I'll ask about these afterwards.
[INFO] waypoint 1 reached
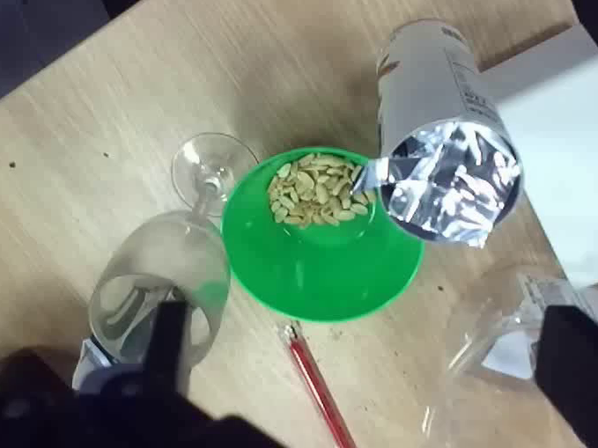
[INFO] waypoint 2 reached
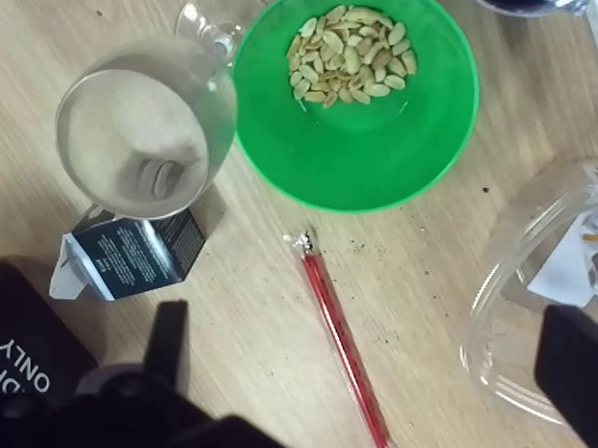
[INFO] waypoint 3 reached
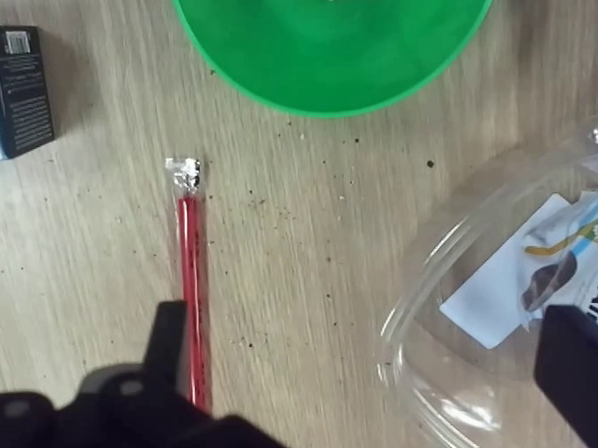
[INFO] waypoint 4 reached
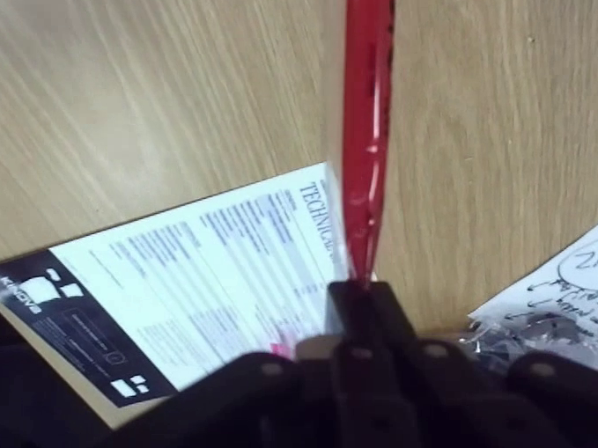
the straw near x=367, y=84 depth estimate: 15.8 centimetres
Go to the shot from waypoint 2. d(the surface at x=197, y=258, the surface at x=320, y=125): 14.9 centimetres
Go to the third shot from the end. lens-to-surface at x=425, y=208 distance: 52.6 centimetres
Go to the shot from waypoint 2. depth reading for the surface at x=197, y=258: 53.4 centimetres
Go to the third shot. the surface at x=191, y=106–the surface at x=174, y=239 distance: 8.6 centimetres
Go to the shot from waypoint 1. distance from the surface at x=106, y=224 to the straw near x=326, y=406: 29.8 centimetres
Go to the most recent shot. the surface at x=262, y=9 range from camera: 34.7 centimetres
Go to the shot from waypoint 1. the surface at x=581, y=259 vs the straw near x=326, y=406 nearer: the surface at x=581, y=259
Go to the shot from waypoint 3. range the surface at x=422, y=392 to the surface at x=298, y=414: 8.8 centimetres
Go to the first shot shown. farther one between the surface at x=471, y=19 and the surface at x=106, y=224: the surface at x=106, y=224
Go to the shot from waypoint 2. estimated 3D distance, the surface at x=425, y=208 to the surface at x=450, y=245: 4.0 centimetres
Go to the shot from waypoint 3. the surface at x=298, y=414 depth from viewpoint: 45.7 centimetres
